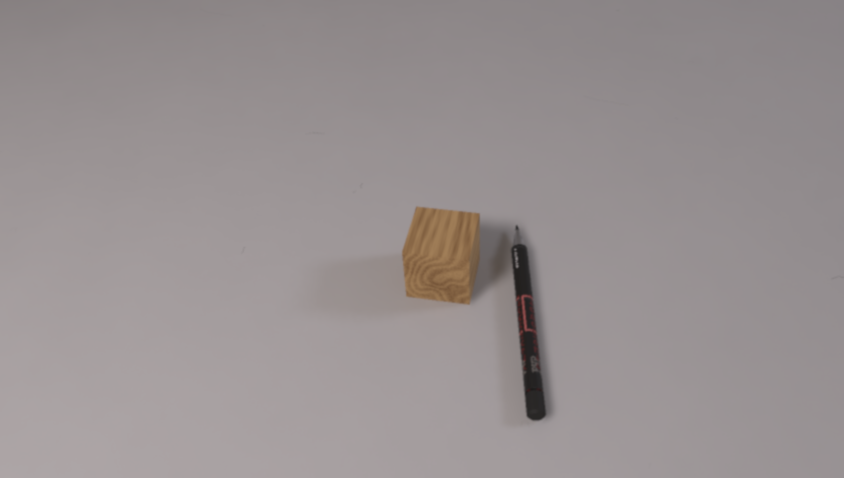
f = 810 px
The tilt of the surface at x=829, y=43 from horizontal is 0 deg.
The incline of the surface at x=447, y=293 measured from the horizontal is 90 deg.
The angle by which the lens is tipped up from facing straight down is 45 deg.
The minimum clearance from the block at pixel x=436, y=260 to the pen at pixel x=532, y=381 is 1.4 centimeters.
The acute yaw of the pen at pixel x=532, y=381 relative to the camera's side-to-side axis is 89 deg.
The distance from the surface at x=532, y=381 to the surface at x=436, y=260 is 6.3 centimeters.
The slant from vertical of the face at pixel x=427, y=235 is 90 deg.
